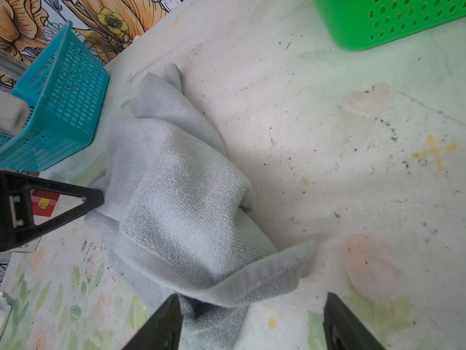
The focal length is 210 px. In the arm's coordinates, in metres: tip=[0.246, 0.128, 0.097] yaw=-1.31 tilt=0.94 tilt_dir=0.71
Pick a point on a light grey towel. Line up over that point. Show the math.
Light grey towel: pixel (186, 243)
Where the gripper would land: (307, 288)
Gap right in the image ≈ -0.073 m
Gap up in the image ≈ 0.031 m
Image right, in the arm's axes = (cos(yaw), sin(yaw)) = (cos(-1.31), sin(-1.31)) = (0.258, -0.966)
Image up, in the arm's axes = (-sin(yaw), cos(yaw)) = (0.966, 0.258)
Move = gap right × image right + gap up × image up = -0.073 × (0.258, -0.966) + 0.031 × (0.966, 0.258) = (0.011, 0.079) m
New position = tip + move = (0.246, 0.128) + (0.011, 0.079) = (0.257, 0.207) m
Length of the move = √(0.011² + 0.079²) = 0.080 m
Lined up before moving (within 0.02 m)? 0.080 ≥ 0.02, so no
